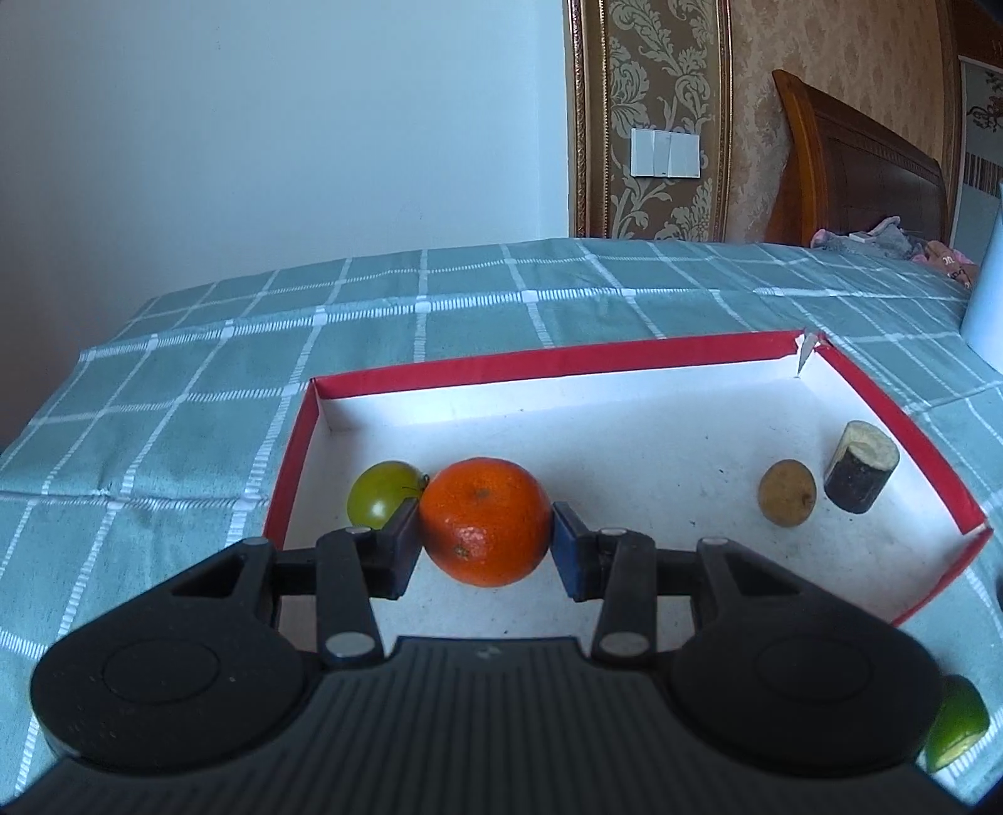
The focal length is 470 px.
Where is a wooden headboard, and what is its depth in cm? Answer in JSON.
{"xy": [851, 173], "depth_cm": 89.3}
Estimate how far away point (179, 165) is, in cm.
53.4
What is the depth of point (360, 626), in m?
0.066
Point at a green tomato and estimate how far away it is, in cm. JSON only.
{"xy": [384, 485], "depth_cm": 17.2}
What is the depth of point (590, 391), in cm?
25.6
